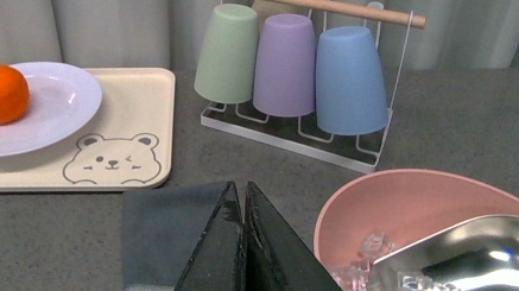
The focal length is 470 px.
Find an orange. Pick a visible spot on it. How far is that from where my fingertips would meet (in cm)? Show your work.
Where the fingertips would meet: pixel (226, 193), depth ~ 10.0 cm
Orange: pixel (0, 95), depth ~ 61.8 cm
Forward = object depth - fingertip depth = 61.8 - 10.0 = 51.8 cm
Right of the fingertips ~ -25.5 cm
Down from the fingertips ~ -1.2 cm
Straight-line distance = sqrt(forward**2 + right**2 + down**2) = sqrt(51.8**2 + (-25.5)**2 + (-1.2)**2) = 57.7 cm
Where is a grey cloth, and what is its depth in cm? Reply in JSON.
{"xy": [159, 238], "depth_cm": 46.6}
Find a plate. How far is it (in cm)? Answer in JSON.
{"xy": [64, 100], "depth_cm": 70.4}
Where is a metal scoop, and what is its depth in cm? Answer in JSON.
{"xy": [474, 273], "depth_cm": 34.4}
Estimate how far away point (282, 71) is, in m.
0.54
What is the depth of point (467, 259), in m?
0.35
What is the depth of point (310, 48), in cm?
53.3
